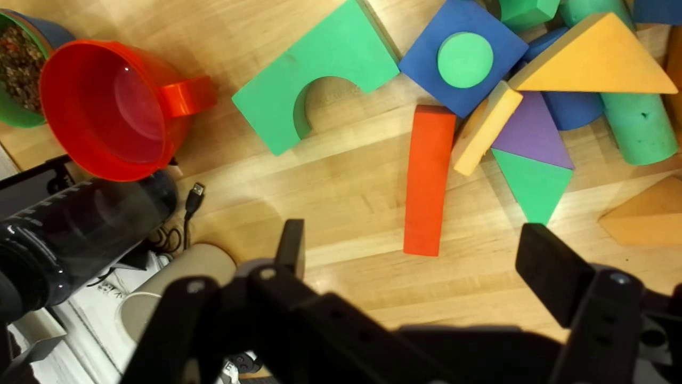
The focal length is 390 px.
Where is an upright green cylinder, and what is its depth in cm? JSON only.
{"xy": [465, 60], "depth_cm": 28.2}
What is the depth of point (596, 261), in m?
0.41
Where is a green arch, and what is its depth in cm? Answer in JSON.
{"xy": [308, 61], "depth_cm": 35.5}
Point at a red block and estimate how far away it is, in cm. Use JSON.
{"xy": [429, 182], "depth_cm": 37.7}
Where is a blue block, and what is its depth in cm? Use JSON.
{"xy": [421, 61], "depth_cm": 33.3}
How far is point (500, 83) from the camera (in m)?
0.32
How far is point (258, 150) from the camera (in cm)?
44.7
